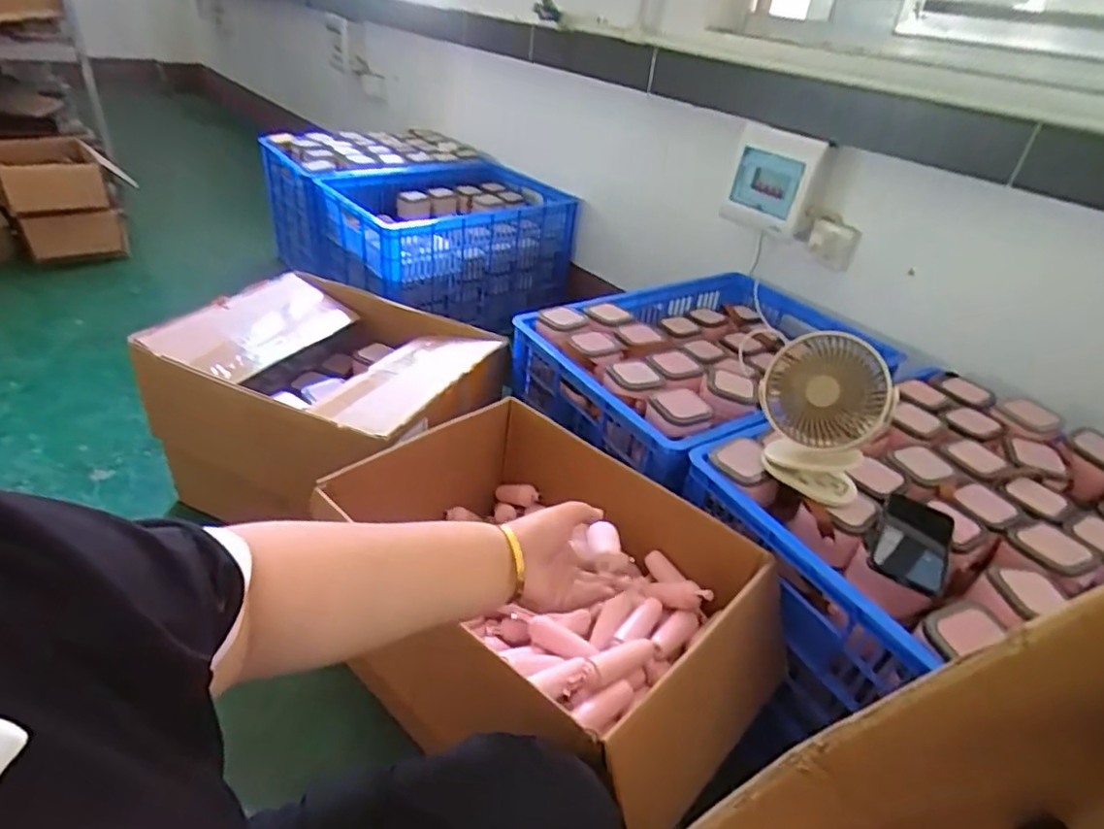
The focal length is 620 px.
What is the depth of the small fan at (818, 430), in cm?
81.7
